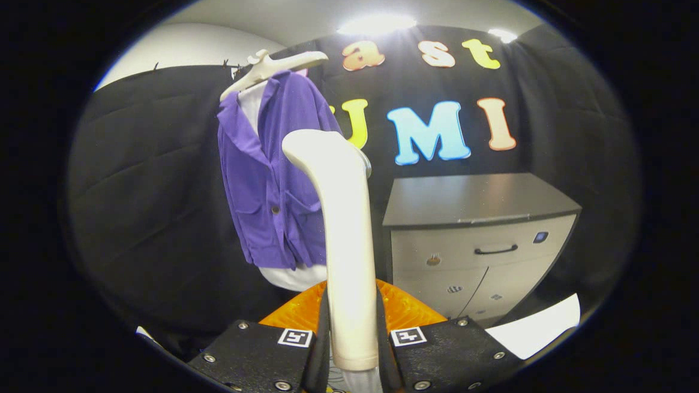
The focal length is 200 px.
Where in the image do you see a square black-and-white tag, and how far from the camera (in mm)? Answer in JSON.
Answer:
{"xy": [295, 337], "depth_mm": 61}

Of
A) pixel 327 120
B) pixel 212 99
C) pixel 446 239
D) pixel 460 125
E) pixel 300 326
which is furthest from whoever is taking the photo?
pixel 212 99

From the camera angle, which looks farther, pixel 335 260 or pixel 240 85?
pixel 240 85

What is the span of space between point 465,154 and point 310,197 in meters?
0.737

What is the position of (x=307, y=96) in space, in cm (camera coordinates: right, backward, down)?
(-9.6, -38.9, -26.2)

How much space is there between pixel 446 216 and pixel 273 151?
0.425 meters

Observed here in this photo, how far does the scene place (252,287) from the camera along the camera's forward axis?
40.71 inches

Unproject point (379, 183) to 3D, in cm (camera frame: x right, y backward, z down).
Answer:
(14.3, -92.8, -7.4)

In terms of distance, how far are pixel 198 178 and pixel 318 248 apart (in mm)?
891

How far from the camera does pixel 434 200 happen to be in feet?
1.477

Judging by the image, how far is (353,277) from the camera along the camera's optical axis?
111 mm

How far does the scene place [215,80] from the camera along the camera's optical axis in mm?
884

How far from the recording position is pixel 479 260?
366 mm

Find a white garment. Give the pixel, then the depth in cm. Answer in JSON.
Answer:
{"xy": [294, 277], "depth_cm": 51.1}

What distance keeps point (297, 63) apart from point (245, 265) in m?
1.202

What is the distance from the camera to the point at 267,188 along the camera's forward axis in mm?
454

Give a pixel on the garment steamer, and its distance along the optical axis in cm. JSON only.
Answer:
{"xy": [345, 232], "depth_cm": 12.6}

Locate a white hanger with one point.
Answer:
[270, 70]

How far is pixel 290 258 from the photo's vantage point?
17.99 inches

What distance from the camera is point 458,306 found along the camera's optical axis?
1.506 ft
